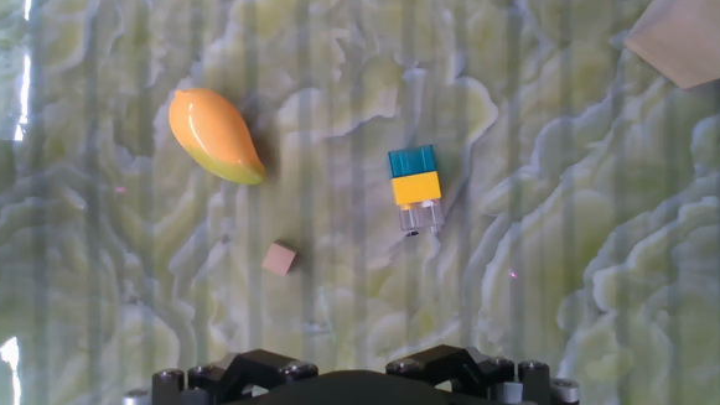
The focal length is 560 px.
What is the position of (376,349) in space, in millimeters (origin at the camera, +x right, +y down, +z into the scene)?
(12, 112, 426)

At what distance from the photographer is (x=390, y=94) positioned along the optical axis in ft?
1.387

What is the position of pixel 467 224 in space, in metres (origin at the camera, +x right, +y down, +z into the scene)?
(0.082, 0.017, 0.424)

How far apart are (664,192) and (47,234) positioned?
18.31 inches

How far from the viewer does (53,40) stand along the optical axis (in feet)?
1.378

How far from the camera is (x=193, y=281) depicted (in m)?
0.424

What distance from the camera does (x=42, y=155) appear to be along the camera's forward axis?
1.381 feet

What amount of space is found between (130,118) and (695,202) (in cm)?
43.1

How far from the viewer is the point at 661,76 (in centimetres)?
42.4

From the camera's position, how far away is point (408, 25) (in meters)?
0.423

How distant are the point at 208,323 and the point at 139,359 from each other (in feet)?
0.190

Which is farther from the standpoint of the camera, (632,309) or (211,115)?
(632,309)

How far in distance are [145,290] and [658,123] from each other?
0.407 meters

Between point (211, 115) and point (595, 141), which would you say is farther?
point (595, 141)

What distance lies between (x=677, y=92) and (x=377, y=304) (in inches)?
10.96

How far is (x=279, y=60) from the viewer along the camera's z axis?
42.2 cm

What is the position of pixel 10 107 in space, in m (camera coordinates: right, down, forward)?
(-0.260, -0.071, 0.420)

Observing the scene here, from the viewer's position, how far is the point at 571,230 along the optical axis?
425 millimetres

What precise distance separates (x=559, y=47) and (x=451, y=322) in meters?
0.224

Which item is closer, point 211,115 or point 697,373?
point 211,115

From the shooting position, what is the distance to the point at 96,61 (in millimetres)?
421
